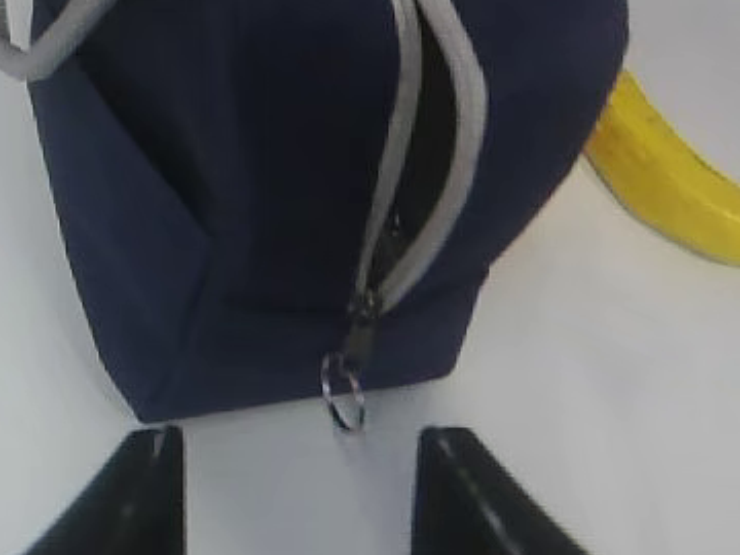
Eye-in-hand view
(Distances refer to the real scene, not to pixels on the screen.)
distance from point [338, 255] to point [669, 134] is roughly 243 millimeters
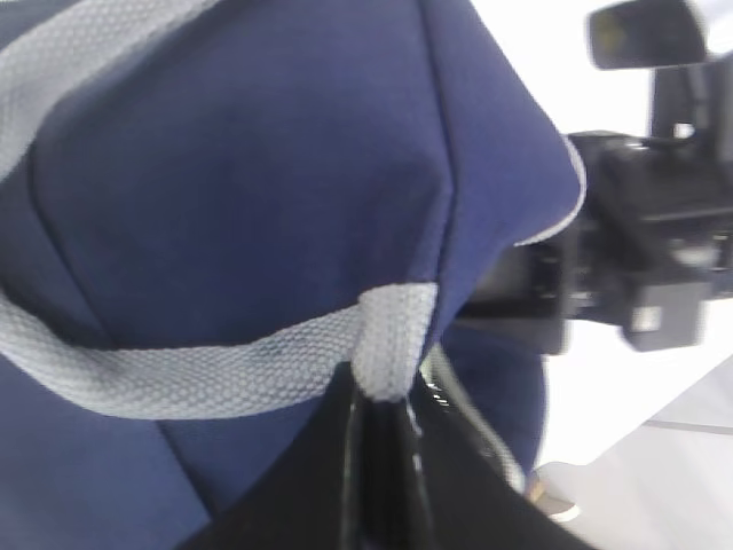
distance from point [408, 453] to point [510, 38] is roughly 507 millimeters
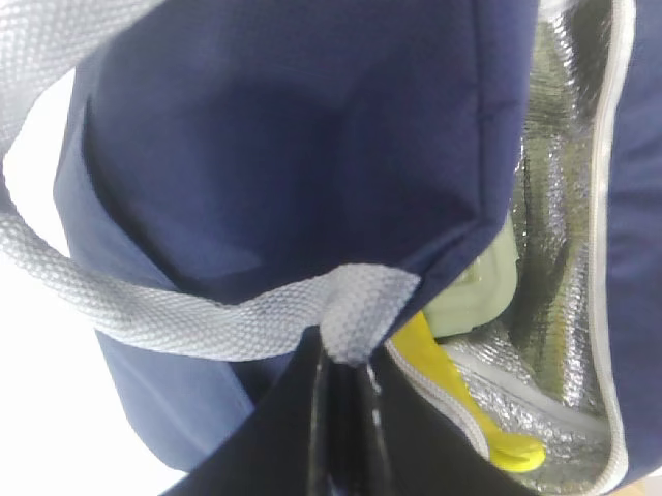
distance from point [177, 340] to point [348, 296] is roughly 44 millimeters
